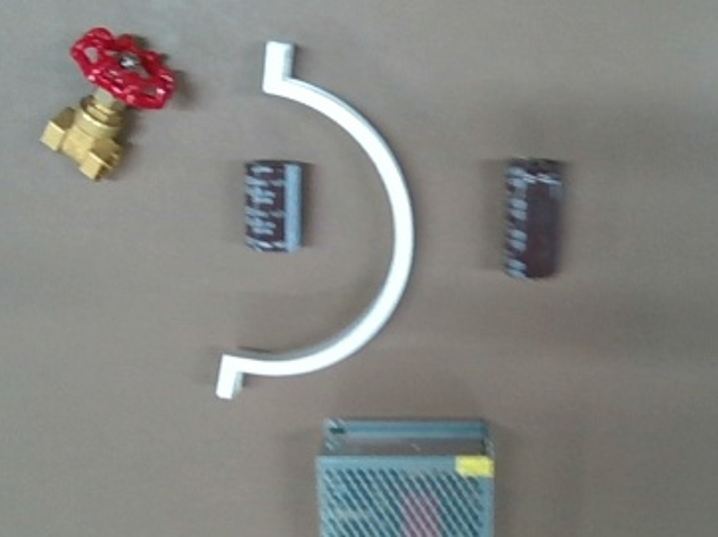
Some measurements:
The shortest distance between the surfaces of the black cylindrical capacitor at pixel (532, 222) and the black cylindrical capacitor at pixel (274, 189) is 0.11m.
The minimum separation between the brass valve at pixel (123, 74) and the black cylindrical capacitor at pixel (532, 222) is 0.18m.
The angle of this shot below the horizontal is 75 degrees.
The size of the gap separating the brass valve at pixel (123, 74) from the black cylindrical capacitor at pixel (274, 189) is 0.05m.
